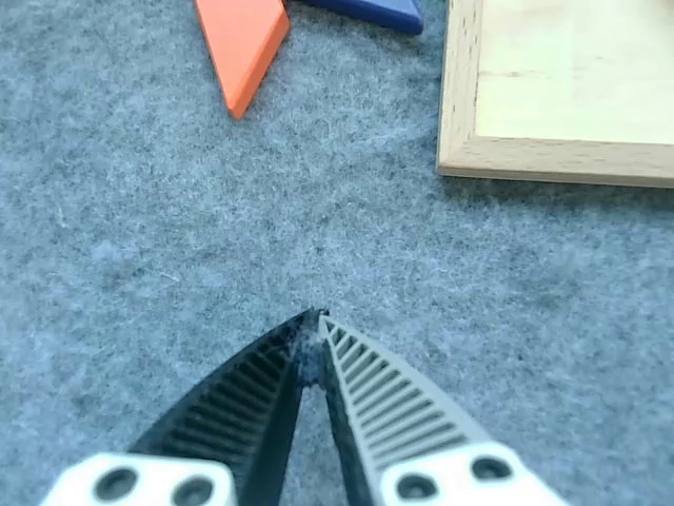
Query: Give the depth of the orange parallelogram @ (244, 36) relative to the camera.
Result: Roughly 0.137 metres.
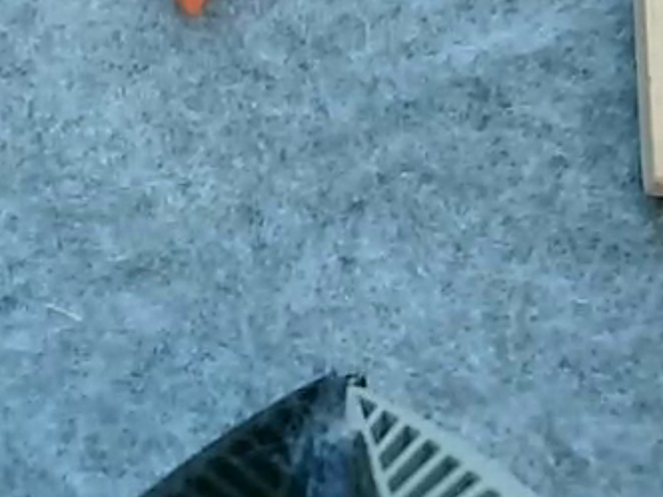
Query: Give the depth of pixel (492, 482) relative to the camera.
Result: Roughly 0.099 metres.
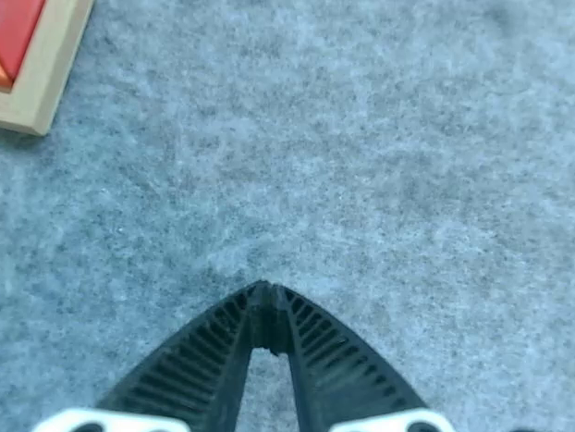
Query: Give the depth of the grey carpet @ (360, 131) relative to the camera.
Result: Roughly 0.144 metres.
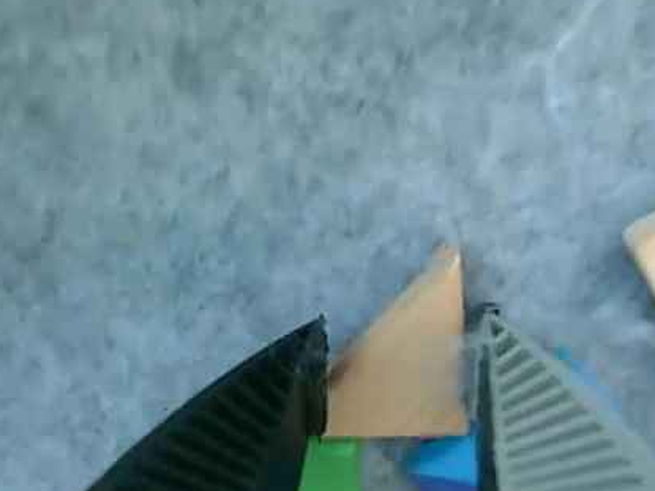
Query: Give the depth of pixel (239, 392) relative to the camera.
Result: Roughly 0.107 metres.
